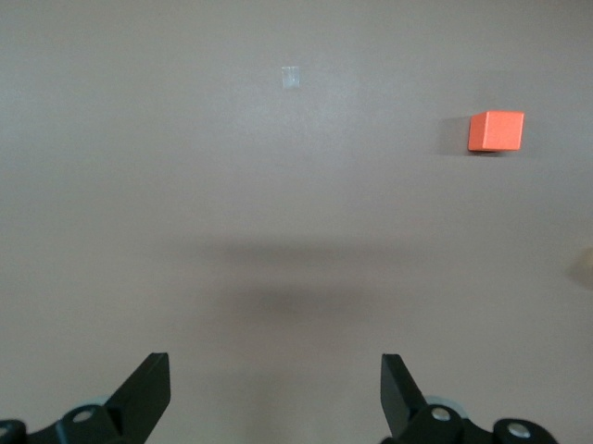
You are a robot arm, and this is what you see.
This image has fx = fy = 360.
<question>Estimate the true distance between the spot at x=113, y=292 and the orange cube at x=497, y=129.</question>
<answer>Around 61.1cm, point to point.</answer>
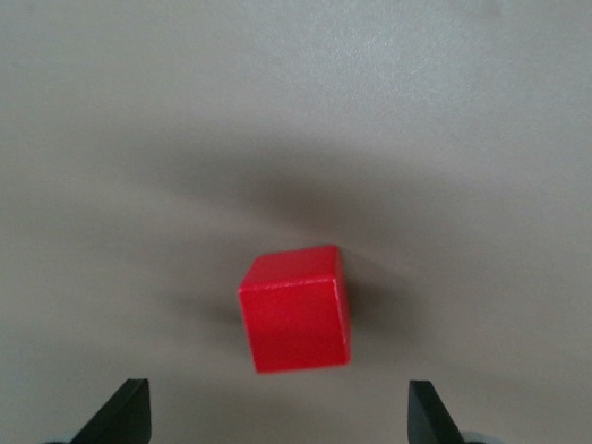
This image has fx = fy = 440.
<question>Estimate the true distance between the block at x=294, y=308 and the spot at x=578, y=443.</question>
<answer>Around 21.4cm, point to point.</answer>
